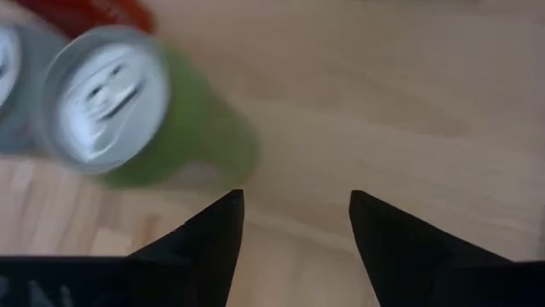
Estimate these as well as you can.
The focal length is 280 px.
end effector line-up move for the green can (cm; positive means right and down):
-6, -3
